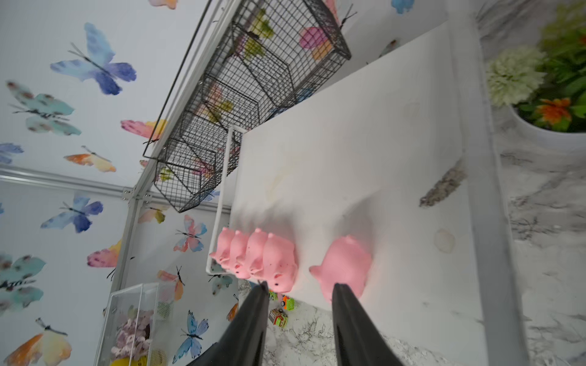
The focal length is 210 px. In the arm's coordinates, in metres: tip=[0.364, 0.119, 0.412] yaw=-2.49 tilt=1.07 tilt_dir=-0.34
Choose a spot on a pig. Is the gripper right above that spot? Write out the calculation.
Pig: pixel (346, 262)
Where the gripper would land: (370, 288)
Gap right in the image: about -0.003 m
Gap up in the image: about 0.015 m
Image right, in the arm's axes = (cos(yaw), sin(yaw)) = (cos(-2.49), sin(-2.49)) = (-0.795, -0.606)
Image up, in the arm's axes = (-sin(yaw), cos(yaw)) = (0.606, -0.795)
Move = gap right * image right + gap up * image up = -0.003 * (-0.795, -0.606) + 0.015 * (0.606, -0.795) = (0.011, -0.010) m
Target = tip + move = (0.364, 0.119) + (0.011, -0.010) = (0.375, 0.109) m
Length of the move = sqrt(0.011^2 + (-0.010)^2) = 0.015 m
Lined up (within 0.02 m)? 0.015 < 0.02, so yes
